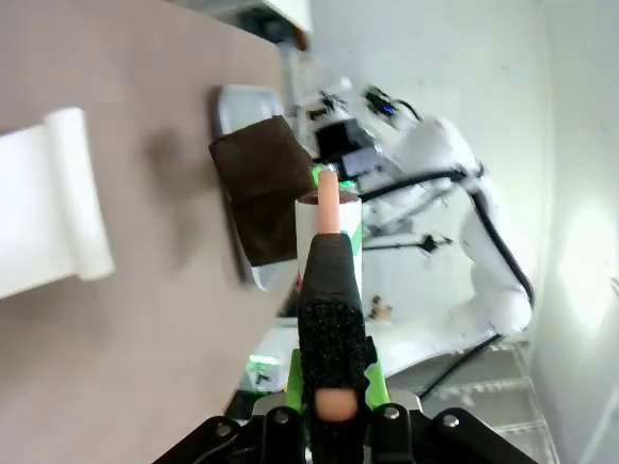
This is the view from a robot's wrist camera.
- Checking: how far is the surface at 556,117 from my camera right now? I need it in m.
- 2.84 m
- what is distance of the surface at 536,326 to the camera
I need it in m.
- 3.54 m
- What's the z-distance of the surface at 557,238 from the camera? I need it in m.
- 3.03 m
